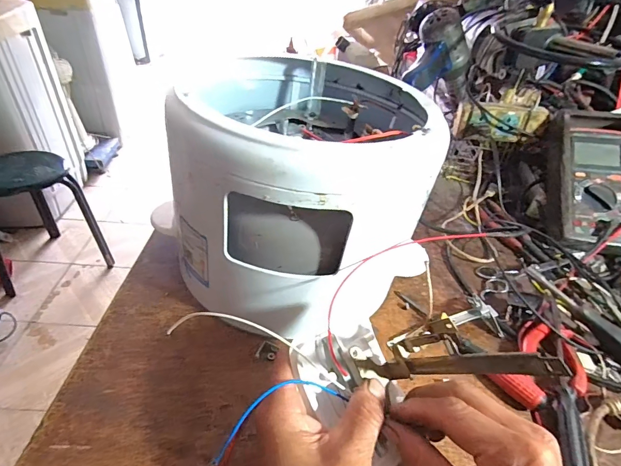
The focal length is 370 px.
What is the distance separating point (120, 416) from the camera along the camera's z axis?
28.4 cm

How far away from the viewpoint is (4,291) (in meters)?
1.277

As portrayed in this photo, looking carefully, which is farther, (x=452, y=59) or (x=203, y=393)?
(x=452, y=59)

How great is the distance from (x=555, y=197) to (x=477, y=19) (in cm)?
66.9

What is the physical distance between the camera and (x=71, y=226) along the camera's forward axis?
63.78 inches

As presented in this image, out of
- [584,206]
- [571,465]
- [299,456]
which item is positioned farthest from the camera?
[584,206]

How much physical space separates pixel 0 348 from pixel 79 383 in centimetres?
110.9

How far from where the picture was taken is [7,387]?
1038mm

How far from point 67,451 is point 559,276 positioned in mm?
562

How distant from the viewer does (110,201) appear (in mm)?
1822

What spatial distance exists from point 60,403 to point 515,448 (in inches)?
12.71

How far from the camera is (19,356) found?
1.099 meters

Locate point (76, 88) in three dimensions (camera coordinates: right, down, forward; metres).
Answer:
(-1.219, -0.755, 1.892)

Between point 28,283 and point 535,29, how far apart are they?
5.282ft

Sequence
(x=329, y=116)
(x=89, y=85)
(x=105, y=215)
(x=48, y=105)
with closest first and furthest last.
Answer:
(x=329, y=116) → (x=48, y=105) → (x=105, y=215) → (x=89, y=85)

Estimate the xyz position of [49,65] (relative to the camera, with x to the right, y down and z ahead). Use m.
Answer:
(-1.107, -0.710, 1.538)

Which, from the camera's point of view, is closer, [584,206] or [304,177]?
[304,177]

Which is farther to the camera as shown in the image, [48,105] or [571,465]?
[48,105]

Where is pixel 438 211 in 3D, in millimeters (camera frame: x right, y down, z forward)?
(201, -34, 594)

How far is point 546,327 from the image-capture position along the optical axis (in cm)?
41.0

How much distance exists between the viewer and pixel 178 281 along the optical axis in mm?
400

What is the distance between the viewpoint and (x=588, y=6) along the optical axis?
392 millimetres

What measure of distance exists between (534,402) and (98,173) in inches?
82.78
